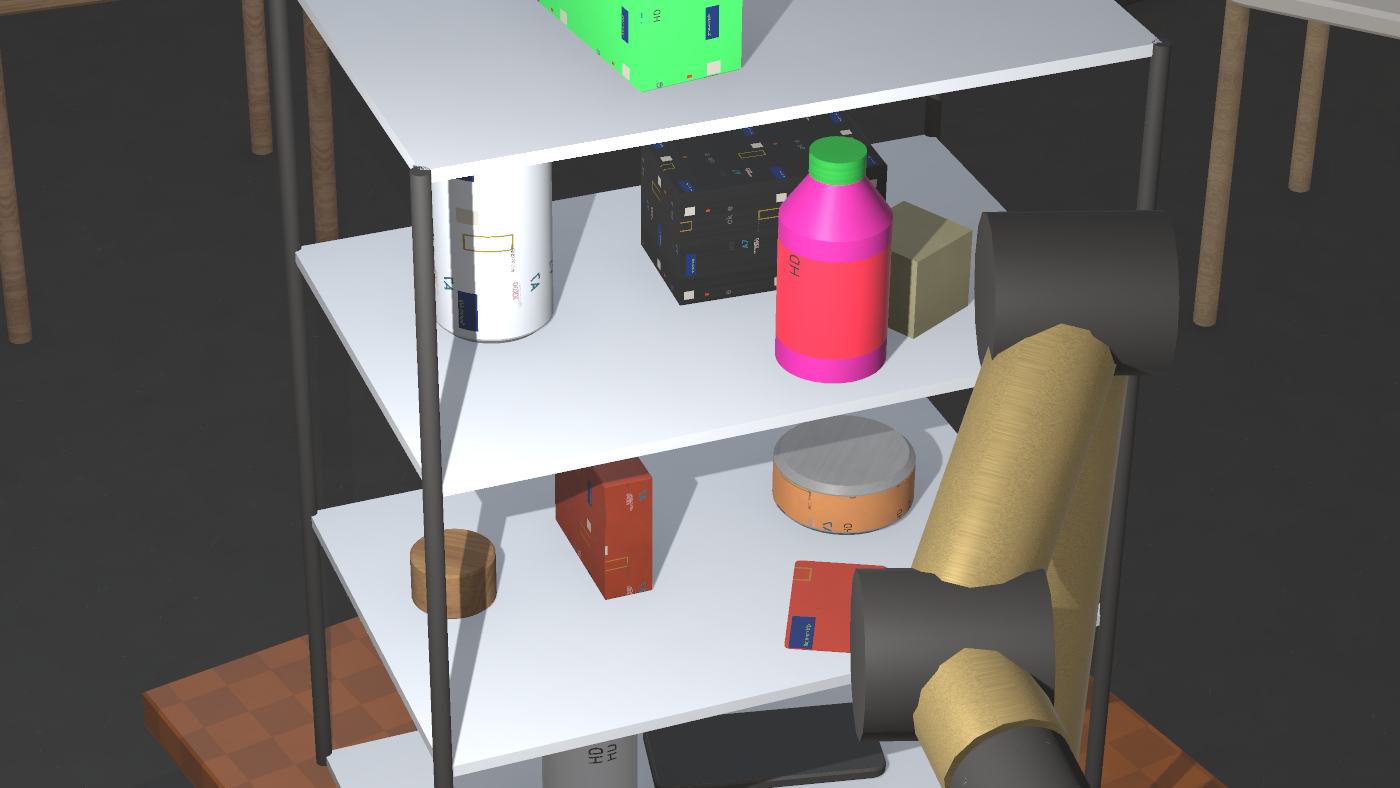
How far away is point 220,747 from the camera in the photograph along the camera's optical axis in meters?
2.10

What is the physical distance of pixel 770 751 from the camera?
207.9 centimetres

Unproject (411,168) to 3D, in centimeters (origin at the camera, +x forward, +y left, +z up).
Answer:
(160.7, 13.9, 10.8)

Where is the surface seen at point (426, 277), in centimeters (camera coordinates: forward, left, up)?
(161.8, 13.2, 5.6)

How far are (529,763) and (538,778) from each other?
16mm

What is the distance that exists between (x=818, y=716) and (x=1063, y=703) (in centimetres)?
42.5

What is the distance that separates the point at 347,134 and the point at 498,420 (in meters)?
2.76

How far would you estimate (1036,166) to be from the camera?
4.40m

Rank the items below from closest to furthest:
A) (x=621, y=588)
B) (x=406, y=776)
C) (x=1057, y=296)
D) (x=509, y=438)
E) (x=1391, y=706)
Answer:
1. (x=1057, y=296)
2. (x=509, y=438)
3. (x=621, y=588)
4. (x=406, y=776)
5. (x=1391, y=706)

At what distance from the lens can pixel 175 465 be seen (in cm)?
377.7

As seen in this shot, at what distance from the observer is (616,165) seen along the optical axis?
4391mm

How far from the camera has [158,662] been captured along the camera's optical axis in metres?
3.46

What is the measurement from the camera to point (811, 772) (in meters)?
2.06

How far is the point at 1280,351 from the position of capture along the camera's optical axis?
4.01 m

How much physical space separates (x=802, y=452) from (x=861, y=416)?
4.29 inches

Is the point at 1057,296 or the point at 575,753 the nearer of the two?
the point at 1057,296

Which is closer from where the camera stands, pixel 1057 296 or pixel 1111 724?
pixel 1057 296
